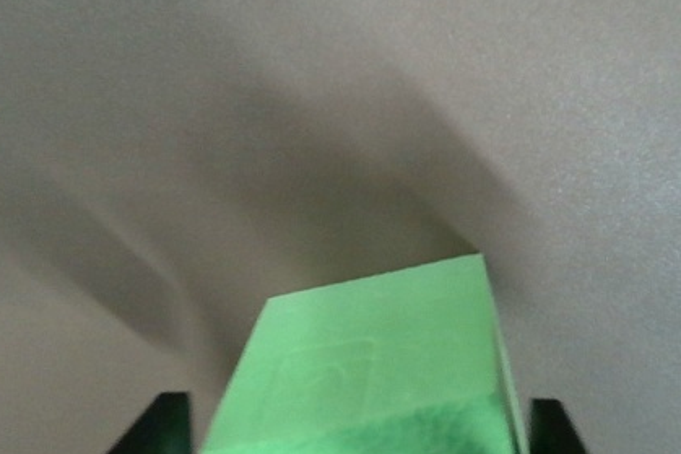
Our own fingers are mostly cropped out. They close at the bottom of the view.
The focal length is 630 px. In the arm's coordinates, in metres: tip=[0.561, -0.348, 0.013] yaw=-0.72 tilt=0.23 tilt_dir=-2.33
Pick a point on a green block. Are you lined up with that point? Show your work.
Green block: at (360, 449)
Spot straight below the gripper: (365, 386)
Offset right in the image ≈ 0.005 m
Offset up in the image ≈ 0.034 m, after correcting for the viewing angle (in raw pixels, the point is below the landing spot)
Image right, in the arm's axes = (cos(yaw), sin(yaw)) = (cos(-0.72), sin(-0.72)) = (0.752, -0.659)
Image up, in the arm's axes = (-sin(yaw), cos(yaw)) = (0.659, 0.752)
Move = offset right * image right + offset up * image up = 0.005 * (0.752, -0.659) + 0.034 * (0.659, 0.752) = (0.026, 0.022) m
New position = tip + move = (0.561, -0.348) + (0.026, 0.022) = (0.587, -0.326) m
Length of the move = sqrt(0.026^2 + 0.022^2) = 0.034 m
Lined up (within 0.02 m)? 0.034 >= 0.02, so no
